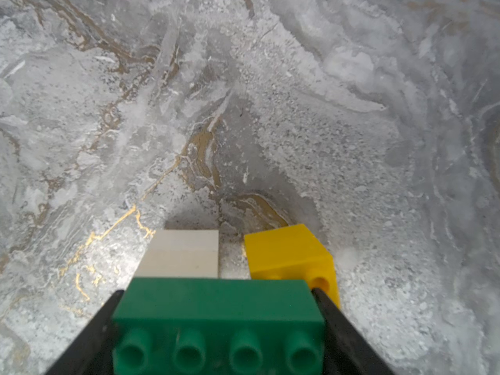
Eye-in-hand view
finger-to-dark-green rectangular plastic brick located at x=214, y=336 gap:
3 cm
